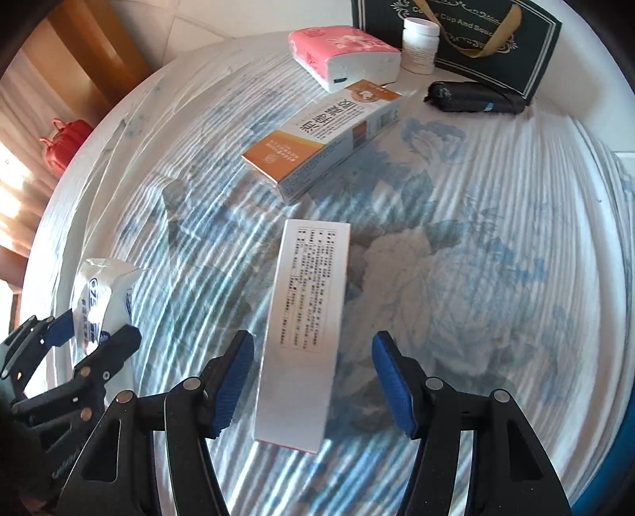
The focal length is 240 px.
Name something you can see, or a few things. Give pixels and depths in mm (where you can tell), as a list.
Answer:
- white medicine box [310, 317]: 127 mm
- black gift bag [476, 35]
- red handbag [66, 139]
- pink tissue pack [341, 54]
- folded black umbrella [476, 97]: 167 mm
- white pill bottle [418, 45]

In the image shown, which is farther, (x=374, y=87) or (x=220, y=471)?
(x=374, y=87)

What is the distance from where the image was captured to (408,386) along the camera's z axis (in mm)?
72

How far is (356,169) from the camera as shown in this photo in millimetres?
177

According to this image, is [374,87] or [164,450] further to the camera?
[374,87]

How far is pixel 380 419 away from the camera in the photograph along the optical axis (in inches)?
4.96

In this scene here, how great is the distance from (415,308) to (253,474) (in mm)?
159

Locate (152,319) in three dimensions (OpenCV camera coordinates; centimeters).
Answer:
(-13.0, 4.0, 16.5)

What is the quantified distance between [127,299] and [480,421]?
0.181 m

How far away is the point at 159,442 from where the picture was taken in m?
0.133

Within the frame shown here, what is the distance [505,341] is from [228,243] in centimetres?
21.3

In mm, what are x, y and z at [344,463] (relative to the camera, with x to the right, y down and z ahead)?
(20, 123, 119)

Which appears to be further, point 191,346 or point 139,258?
point 139,258

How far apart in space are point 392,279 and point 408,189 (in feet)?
0.237

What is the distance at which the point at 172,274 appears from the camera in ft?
0.567

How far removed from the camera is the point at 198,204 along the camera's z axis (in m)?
0.189

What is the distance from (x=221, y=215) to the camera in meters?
0.181

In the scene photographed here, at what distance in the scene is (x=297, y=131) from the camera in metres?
0.162
